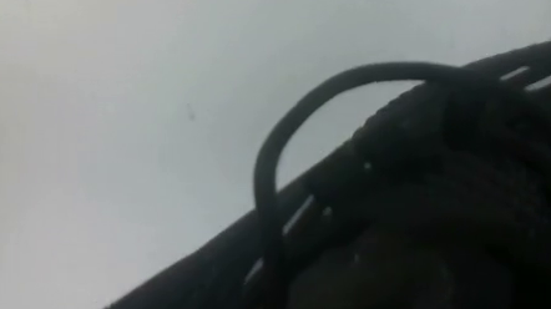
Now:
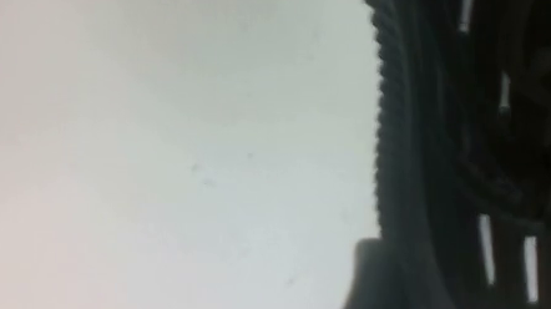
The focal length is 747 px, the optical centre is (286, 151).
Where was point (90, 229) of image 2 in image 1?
out of view
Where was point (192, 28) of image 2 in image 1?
[182, 224]
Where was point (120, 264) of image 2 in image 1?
out of view
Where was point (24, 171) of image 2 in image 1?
out of view
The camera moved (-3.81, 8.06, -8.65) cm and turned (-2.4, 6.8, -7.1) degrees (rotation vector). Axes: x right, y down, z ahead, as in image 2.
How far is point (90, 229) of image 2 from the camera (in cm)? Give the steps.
Match in image 1: out of view, so can't triangulate
Depth by eye ≈ 38.1 cm
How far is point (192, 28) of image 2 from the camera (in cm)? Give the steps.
Match in image 1: (182, 224)
Lens distortion: small
Without the rotation = (182, 224) rotated by (2.4, -6.8, 7.1) degrees = (84, 175)
Disparity in y = 175 − 28 = 147 px
Pixels from centre = 175 − 151 = 24 px
Depth = (focal length × move down − pixels from centre × move ahead) ÷ disparity = (747 × 8.06 − 24 × (-8.65)) ÷ 147 = (6020.82 − (-207.6)) ÷ 147 = 6228.42 ÷ 147 = 42.4 cm
